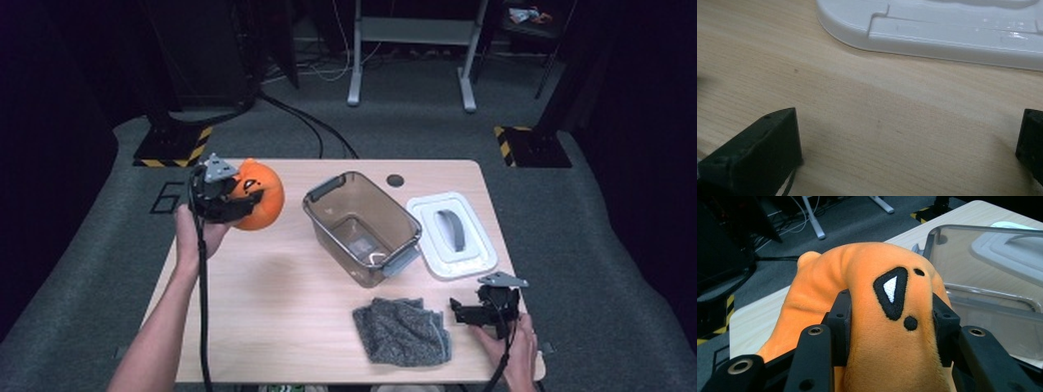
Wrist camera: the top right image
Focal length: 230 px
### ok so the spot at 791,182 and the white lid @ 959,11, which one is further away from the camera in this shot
Farther: the white lid @ 959,11

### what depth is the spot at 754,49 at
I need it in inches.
The depth is 5.1 inches.

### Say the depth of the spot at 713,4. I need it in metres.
Roughly 0.149 metres.

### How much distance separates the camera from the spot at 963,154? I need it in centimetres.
I'd say 9.4 centimetres.

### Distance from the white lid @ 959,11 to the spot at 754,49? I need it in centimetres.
Roughly 11.7 centimetres in a straight line.

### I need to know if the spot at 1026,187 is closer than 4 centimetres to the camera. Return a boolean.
false

